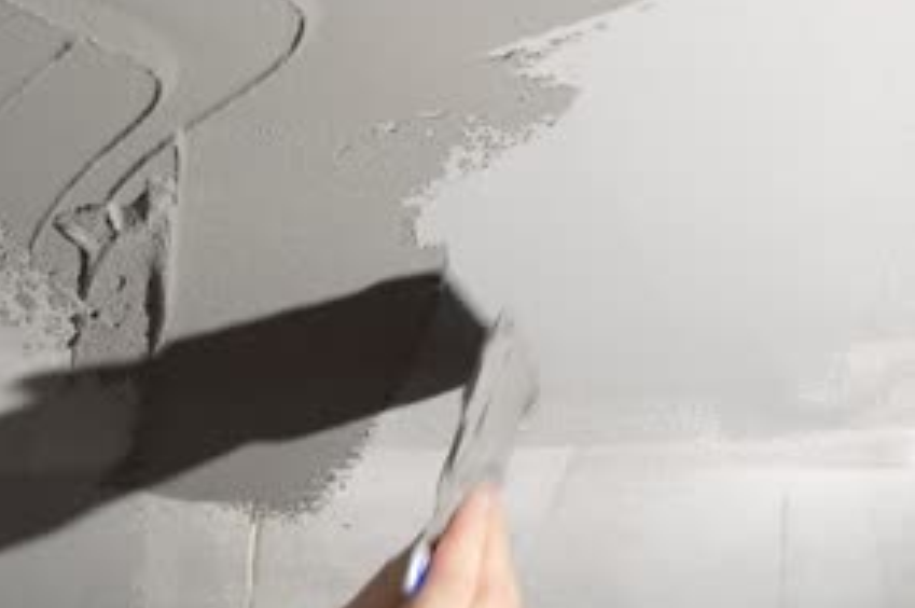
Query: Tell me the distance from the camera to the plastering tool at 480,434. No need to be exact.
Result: 951 millimeters.
